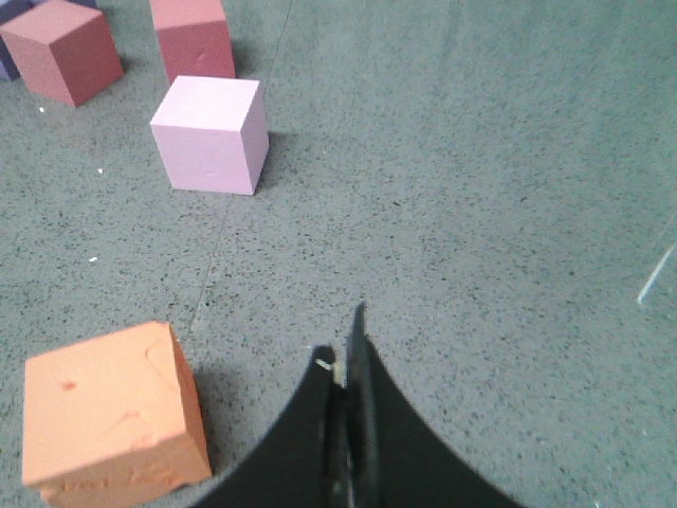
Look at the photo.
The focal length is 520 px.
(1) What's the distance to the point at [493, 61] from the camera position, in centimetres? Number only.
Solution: 51.2
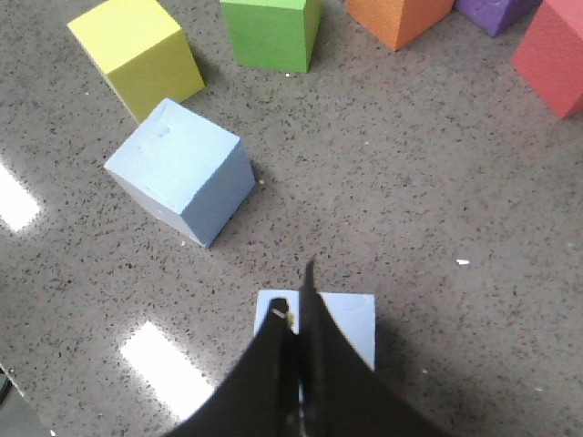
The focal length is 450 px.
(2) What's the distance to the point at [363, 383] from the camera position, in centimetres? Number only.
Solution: 7.5
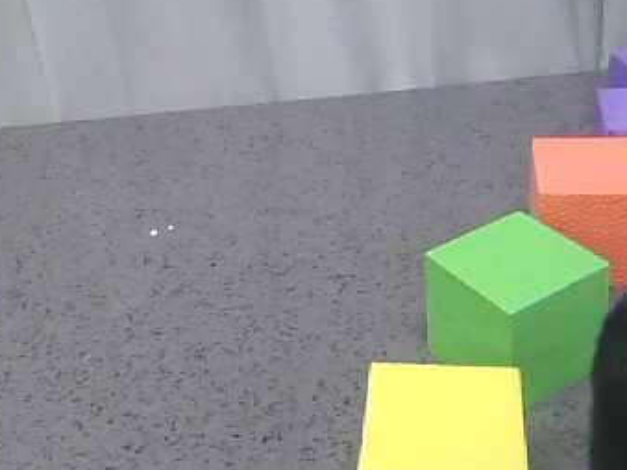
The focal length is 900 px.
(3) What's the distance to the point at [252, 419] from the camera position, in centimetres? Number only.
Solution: 44.2
